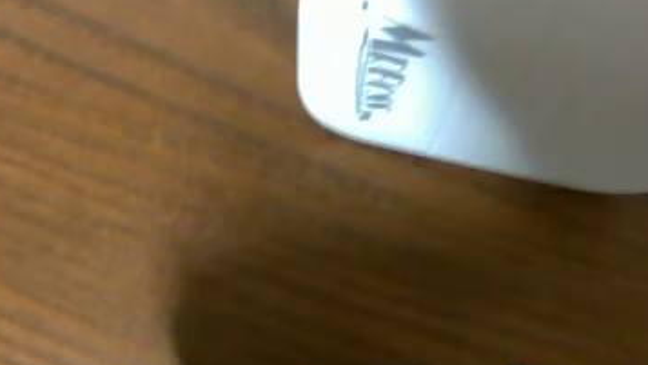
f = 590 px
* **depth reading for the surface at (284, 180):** 15.4 cm
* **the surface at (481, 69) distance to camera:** 12.0 cm
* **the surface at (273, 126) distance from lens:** 15.8 cm
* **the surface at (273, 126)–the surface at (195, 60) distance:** 3.0 cm
